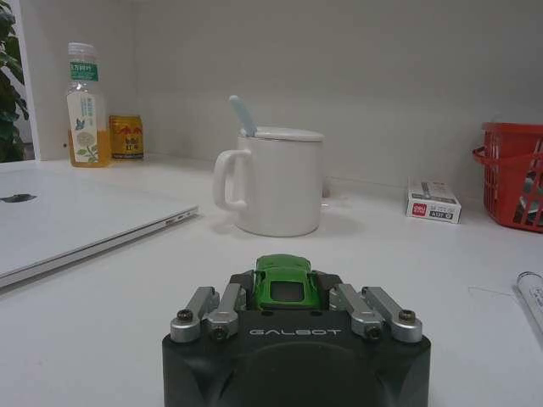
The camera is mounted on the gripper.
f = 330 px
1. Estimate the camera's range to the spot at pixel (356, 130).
Maybe 0.582m.
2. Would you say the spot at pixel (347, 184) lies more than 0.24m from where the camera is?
yes
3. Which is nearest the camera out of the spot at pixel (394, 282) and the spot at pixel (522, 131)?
the spot at pixel (394, 282)
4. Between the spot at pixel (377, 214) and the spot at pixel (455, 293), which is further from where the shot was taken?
The farther one is the spot at pixel (377, 214).
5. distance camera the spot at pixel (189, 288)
Roughly 0.209m.
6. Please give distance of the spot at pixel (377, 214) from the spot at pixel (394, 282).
I get 0.184m.
